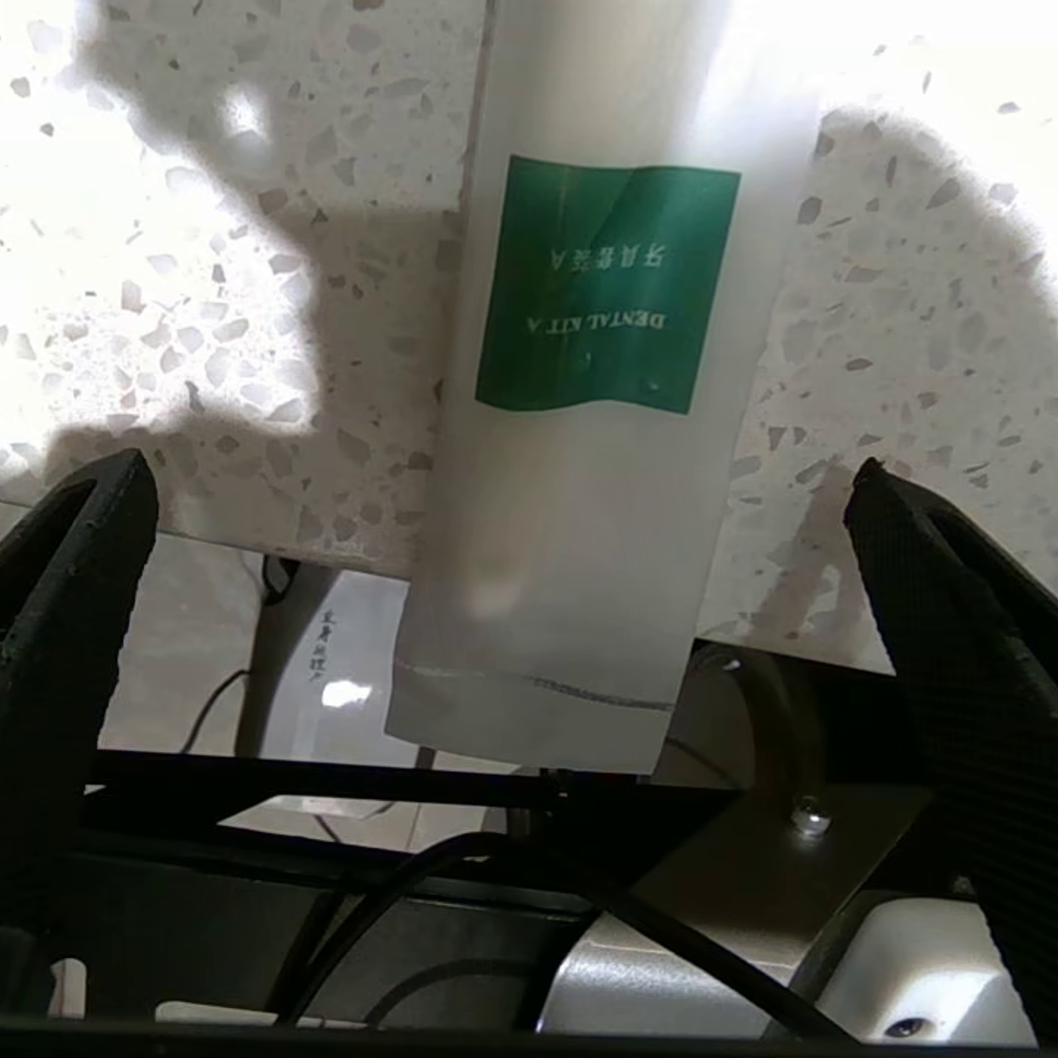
**Imagine sliding the green label @ (612, 237) to where the long pale plastic-wrapped packet @ (651, 105) is: how far left/right, up/down and forward/back does it go, by the camera's axes?**
0.4 cm right, 1.5 cm up, 0.1 cm back

**For grasp planning: is the width of the green label more than 5 cm? (Y/N)**
N

